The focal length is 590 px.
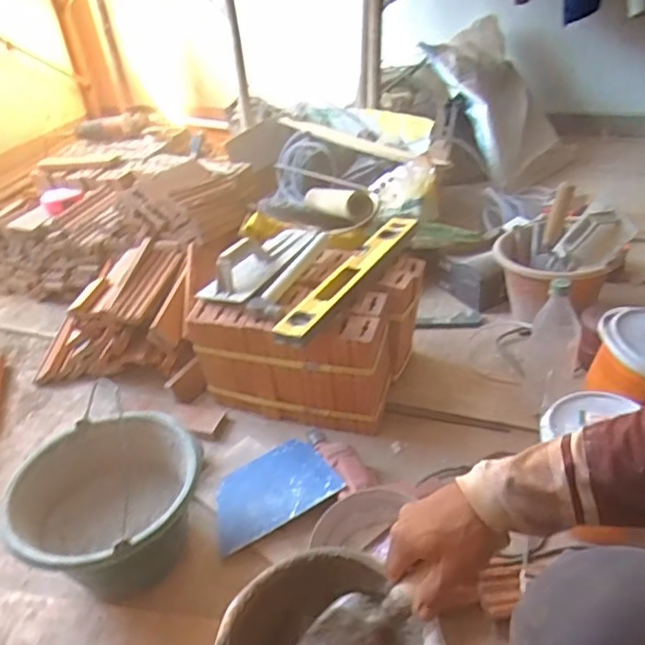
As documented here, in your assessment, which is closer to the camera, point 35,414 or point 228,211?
point 35,414

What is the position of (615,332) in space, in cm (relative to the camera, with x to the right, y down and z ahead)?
(47.0, 1.6, 95.2)

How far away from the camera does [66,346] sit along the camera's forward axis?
4.159 feet

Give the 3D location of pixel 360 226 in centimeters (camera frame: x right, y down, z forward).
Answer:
(8.9, -22.4, 138.5)

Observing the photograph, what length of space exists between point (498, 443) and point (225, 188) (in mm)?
919

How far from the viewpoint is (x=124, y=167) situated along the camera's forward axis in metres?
1.703

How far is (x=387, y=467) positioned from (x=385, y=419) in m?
0.128

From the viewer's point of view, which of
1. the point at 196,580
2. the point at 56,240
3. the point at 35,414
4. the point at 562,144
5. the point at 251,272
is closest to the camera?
the point at 196,580

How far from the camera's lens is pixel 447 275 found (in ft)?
4.616

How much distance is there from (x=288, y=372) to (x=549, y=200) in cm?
98.6

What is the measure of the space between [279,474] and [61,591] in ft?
1.203

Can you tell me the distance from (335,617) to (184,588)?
0.386m

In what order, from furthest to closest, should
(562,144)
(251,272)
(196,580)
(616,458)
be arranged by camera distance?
1. (562,144)
2. (251,272)
3. (196,580)
4. (616,458)

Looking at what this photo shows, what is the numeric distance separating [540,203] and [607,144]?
0.642 meters

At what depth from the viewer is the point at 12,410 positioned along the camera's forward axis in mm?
1244

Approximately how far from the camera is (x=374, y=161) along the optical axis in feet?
5.515

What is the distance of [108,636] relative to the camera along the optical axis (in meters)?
0.823

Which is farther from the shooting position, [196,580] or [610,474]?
[196,580]

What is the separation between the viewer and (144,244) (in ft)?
4.385

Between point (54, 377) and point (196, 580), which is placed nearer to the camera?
point (196, 580)

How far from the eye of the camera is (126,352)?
47.50 inches

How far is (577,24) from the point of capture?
1.773m

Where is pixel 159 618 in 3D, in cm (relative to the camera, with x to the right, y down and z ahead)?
(-23.2, 42.1, 84.2)
